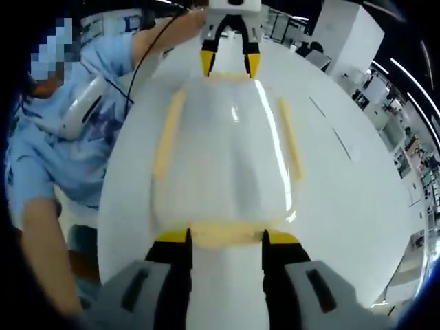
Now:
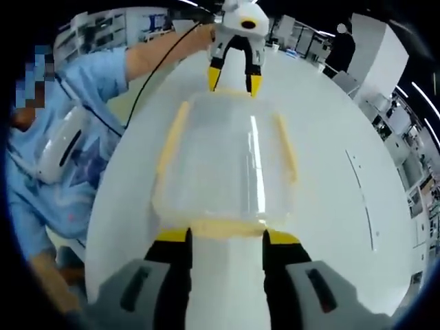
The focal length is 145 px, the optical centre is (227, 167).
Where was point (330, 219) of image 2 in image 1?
[299, 127]
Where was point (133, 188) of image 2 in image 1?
[156, 113]
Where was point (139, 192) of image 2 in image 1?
[161, 114]
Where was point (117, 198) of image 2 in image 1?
[143, 120]
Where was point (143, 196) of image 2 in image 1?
[164, 114]
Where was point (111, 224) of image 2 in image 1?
[138, 135]
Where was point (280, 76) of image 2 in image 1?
hidden
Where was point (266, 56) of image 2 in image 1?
hidden
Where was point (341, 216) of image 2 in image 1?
[309, 128]
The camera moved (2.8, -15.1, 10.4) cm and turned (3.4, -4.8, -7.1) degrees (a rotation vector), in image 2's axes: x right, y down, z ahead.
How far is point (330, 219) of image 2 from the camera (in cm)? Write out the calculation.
In image 1: (299, 127)
Lens distortion: too large to triangulate
Estimated depth ≈ 20.2 cm
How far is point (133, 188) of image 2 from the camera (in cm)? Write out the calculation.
In image 1: (156, 113)
Lens distortion: too large to triangulate
Estimated depth ≈ 18.7 cm
